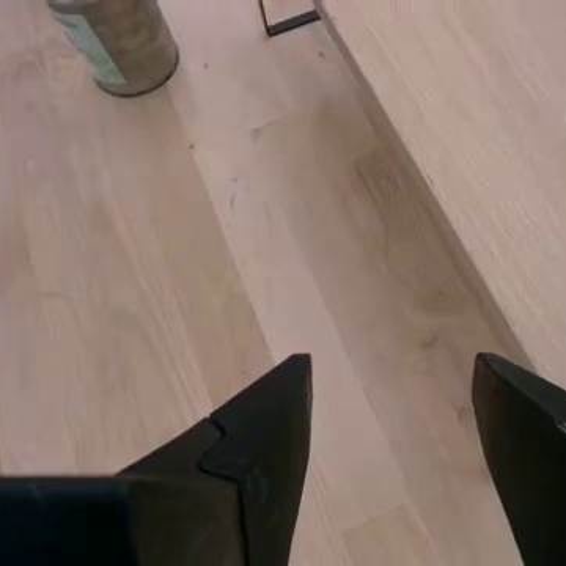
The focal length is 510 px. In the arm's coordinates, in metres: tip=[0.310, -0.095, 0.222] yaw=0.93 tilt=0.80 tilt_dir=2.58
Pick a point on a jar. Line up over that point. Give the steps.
Jar: pixel (115, 29)
Going straight down, the gripper lands at: (392, 469)
Offset right in the picture ≈ -0.197 m
Offset up in the picture ≈ 0.307 m
Picture right, in the arm's axes = (cos(yaw), sin(yaw)) = (cos(0.93), sin(0.93)) = (0.598, 0.802)
Picture up, in the arm's axes = (-sin(yaw), cos(yaw)) = (-0.802, 0.598)
Move = offset right × picture right + offset up × picture up = -0.197 × (0.598, 0.802) + 0.307 × (-0.802, 0.598) = (-0.364, 0.026) m
Target = tip + move = (0.310, -0.095) + (-0.364, 0.026) = (-0.054, -0.069) m
Length of the move = √((-0.364)² + 0.026²) = 0.365 m
Lined up before the move (within 0.02 m)? 0.365 ≥ 0.02, so no
